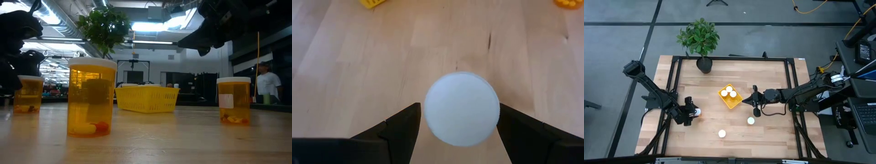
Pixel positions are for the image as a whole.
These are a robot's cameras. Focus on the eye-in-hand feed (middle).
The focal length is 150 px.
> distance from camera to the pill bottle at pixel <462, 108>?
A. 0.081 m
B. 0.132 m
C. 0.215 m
A
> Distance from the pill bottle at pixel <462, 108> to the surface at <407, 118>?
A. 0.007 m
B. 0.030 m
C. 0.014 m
B
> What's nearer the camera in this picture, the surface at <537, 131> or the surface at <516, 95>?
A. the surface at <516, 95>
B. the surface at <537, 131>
B
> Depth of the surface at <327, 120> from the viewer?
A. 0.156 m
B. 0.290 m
A
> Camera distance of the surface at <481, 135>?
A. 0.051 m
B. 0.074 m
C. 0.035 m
B
